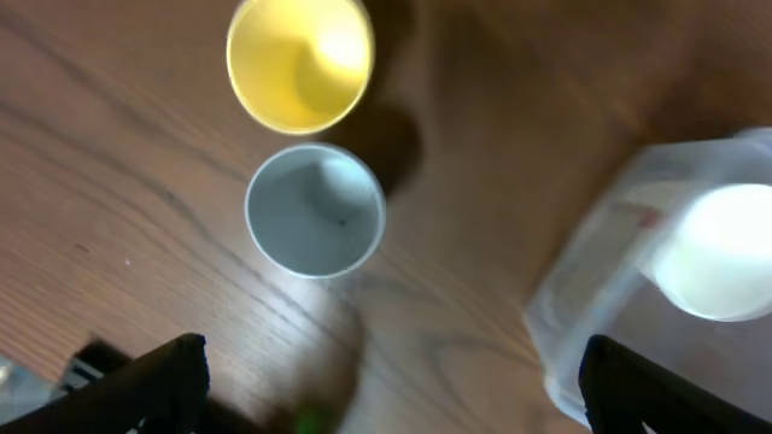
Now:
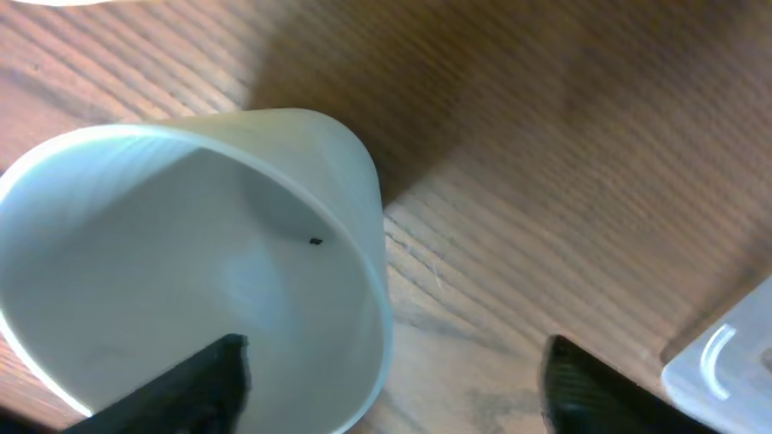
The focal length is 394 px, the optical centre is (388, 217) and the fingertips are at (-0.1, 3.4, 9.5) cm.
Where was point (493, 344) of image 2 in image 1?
[431, 297]
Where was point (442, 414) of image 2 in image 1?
[403, 349]
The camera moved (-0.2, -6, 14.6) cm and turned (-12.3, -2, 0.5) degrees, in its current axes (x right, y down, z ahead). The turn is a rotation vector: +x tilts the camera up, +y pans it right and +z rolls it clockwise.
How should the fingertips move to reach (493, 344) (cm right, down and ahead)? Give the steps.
Match in image 1: (431, 297)
Lens distortion: small
Corrected for the turn = (431, 297) rotated by (12.3, 2, -0.5) degrees = (444, 211)
Disparity in y = 211 - 344 = -133 px
Pixels from centre = 211 - 217 = -6 px
Depth = (focal length * move down - pixels from centre * move ahead) / disparity = (394 * (-6) - (-6) * 14.6) / (-133) = (-2364 - (-87.6)) / (-133) = -2276.4 / (-133) = 17.1 cm
Right of the camera = (x - centre x) * depth / focal length = (493 - 388) * 17.1 / 394 = 4.6 cm
Down from the camera = (y - centre y) * depth / focal length = (344 - 217) * 17.1 / 394 = 5.5 cm
From the fingertips = (right, down, depth) - fingertips = (4.6, 5.5, 17.1) - (-0.1, 3.4, 9.5) = (4.7, 2.1, 7.6) cm
Would closing now pinch that exact spot? no
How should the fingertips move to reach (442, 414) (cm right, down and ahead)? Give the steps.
Match in image 1: (403, 349)
Lens distortion: small
Corrected for the turn = (403, 349) rotated by (12.3, 2, -0.5) degrees = (417, 260)
Disparity in y = 260 - 414 = -154 px
Pixels from centre = 260 - 217 = 43 px
Depth = (focal length * move down - pixels from centre * move ahead) / disparity = (394 * (-6) - 43 * 14.6) / (-154) = (-2364 - 627.8) / (-154) = -2991.8 / (-154) = 19.4 cm
Right of the camera = (x - centre x) * depth / focal length = (442 - 388) * 19.4 / 394 = 2.7 cm
Down from the camera = (y - centre y) * depth / focal length = (414 - 217) * 19.4 / 394 = 9.7 cm
From the fingertips = (right, down, depth) - fingertips = (2.7, 9.7, 19.4) - (-0.1, 3.4, 9.5) = (2.8, 6.3, 9.9) cm
Would closing now pinch that exact spot? no
